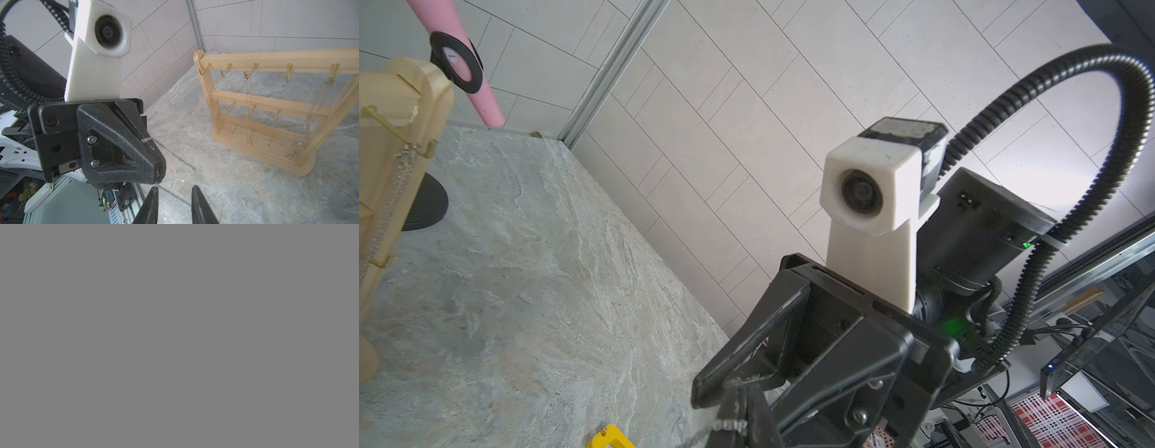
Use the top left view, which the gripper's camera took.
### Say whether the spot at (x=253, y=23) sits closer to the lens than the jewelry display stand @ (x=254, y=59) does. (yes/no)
no

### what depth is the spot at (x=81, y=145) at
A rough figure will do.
10 centimetres

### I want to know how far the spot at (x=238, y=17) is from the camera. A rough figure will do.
58 centimetres

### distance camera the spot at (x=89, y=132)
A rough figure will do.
10 centimetres

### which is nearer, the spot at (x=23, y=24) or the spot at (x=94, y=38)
the spot at (x=94, y=38)

